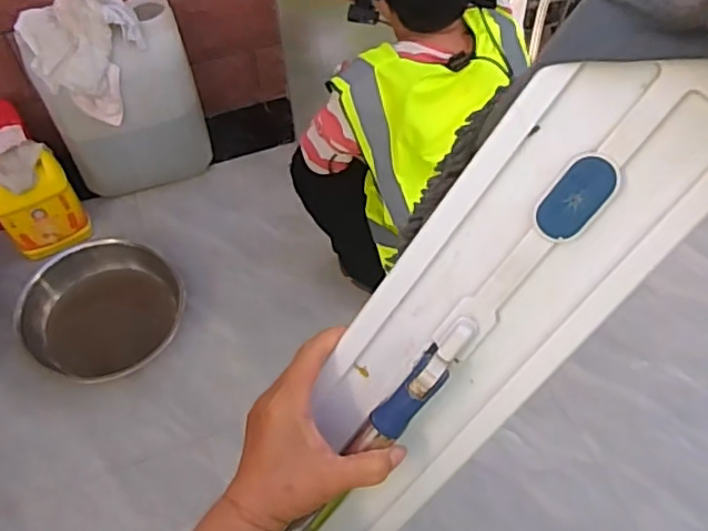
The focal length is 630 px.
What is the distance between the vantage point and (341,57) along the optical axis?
154.2cm

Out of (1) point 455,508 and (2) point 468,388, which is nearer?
(2) point 468,388

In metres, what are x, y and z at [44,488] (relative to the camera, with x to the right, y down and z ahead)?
(-0.714, 0.517, 1.416)

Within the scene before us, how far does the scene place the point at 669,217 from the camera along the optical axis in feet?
1.124

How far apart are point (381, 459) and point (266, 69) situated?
174.2 cm

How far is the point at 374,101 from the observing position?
1105 mm

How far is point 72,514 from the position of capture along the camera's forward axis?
142.1 centimetres

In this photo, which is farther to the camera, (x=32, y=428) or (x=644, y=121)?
(x=32, y=428)

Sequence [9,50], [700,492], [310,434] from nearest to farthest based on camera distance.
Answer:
[310,434] < [700,492] < [9,50]

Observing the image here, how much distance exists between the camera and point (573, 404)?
146.2 centimetres

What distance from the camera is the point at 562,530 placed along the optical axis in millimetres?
1304

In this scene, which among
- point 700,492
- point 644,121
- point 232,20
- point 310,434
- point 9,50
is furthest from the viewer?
point 232,20

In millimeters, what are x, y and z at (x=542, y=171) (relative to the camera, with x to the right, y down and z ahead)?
(107, -53, 360)

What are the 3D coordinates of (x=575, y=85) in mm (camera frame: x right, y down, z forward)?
(118, -95, 343)

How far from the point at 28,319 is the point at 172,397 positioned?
0.389m

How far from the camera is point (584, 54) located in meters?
0.333

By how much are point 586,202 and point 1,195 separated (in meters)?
1.506

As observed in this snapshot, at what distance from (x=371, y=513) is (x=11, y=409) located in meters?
1.318

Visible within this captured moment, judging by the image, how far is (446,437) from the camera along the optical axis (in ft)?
1.365

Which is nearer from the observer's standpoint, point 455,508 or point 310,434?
point 310,434

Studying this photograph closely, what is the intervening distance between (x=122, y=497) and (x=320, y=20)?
1.197m

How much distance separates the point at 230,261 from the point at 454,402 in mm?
1350

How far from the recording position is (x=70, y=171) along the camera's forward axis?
174.0 cm
